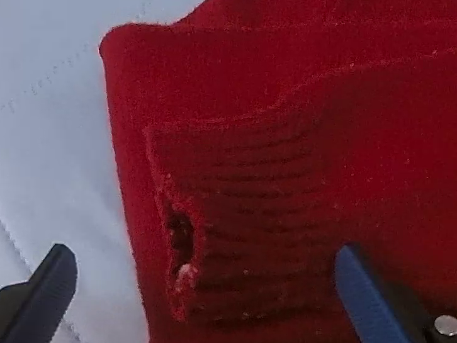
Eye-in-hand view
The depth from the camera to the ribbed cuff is 12 cm.
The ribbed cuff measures 6 cm across.
